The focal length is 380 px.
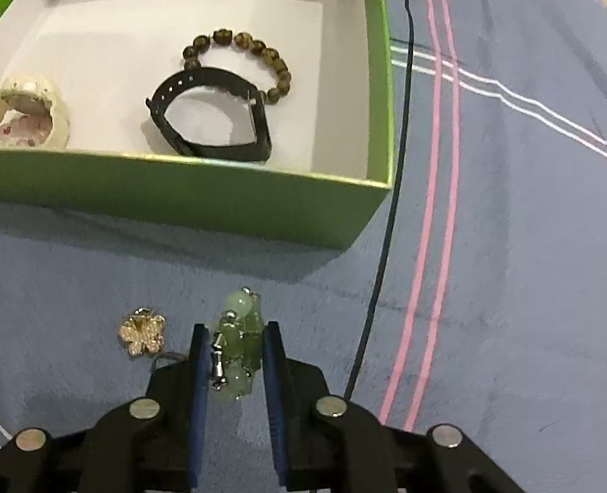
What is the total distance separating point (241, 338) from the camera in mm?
111

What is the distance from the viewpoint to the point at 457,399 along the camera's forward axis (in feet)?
0.561

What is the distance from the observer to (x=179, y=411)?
0.075m

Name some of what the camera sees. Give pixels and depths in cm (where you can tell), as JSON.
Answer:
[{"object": "gold flower brooch", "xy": [140, 330], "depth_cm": 15.9}, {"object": "cream bangle", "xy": [25, 117]}, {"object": "green box", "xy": [145, 193], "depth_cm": 14.7}, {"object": "dark cable", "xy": [377, 282]}, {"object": "black band", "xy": [211, 117]}, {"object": "brown bead bracelet", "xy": [245, 44]}]

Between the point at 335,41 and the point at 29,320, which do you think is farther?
the point at 335,41

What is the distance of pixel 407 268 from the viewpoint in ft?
0.617

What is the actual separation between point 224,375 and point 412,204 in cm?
13.4

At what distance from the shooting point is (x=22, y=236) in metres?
0.172

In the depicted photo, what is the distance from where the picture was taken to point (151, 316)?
164 millimetres

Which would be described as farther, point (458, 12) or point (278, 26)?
point (458, 12)

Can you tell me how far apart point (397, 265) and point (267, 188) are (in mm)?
89

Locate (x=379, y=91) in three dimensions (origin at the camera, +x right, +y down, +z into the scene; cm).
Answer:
(3.4, -6.5, 15.0)

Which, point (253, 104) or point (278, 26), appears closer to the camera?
point (253, 104)

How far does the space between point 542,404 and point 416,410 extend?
0.085m

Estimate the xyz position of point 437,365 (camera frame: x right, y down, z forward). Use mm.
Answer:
(69, 58, 175)

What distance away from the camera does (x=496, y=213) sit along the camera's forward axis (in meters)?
0.203

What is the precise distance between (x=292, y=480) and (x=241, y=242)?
0.132 m

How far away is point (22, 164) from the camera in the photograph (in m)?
0.125
